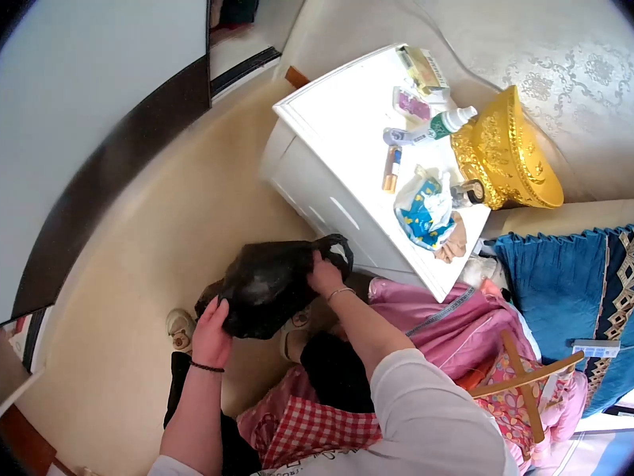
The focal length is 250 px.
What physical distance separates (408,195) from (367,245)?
21.3cm

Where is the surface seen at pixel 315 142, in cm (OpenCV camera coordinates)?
(-0.2, -14.4, 34.9)

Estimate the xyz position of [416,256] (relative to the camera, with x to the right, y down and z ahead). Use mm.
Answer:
(172, 32, 400)

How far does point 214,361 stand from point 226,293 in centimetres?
11.3

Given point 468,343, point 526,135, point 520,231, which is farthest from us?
point 520,231

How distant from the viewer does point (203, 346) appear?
30.9 cm

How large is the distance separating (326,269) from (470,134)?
44.3cm

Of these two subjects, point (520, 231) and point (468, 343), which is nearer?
point (468, 343)

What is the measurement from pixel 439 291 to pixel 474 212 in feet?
0.63

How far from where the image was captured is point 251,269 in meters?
0.54

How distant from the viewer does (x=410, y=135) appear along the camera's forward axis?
0.39 metres

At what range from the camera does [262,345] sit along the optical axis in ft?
2.59

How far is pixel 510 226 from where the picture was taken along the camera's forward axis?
502 mm

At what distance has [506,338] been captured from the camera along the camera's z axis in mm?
428

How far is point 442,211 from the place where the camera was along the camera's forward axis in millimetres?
370

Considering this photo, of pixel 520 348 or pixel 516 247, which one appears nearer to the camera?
pixel 516 247

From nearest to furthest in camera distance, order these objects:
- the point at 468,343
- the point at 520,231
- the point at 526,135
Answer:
the point at 526,135 < the point at 468,343 < the point at 520,231

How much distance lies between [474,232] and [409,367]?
345mm

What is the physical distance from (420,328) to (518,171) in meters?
0.39

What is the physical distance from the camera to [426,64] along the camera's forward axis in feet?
1.30

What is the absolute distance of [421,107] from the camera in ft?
1.33

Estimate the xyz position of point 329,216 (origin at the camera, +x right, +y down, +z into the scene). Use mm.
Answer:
(30, -53, 602)
